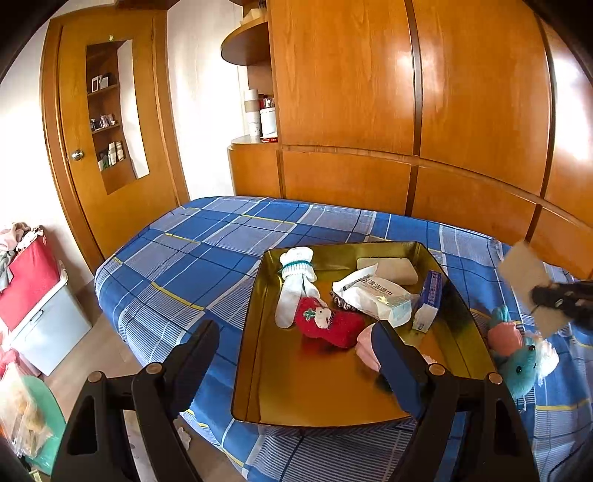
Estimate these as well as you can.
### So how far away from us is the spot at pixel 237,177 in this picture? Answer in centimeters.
82.1 cm

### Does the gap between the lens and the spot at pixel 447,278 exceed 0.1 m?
yes

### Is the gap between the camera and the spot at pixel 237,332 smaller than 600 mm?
yes

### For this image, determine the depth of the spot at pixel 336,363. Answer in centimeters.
25.1 cm

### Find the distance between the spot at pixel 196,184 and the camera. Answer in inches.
64.0 in

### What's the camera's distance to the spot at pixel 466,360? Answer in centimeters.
21.0 cm

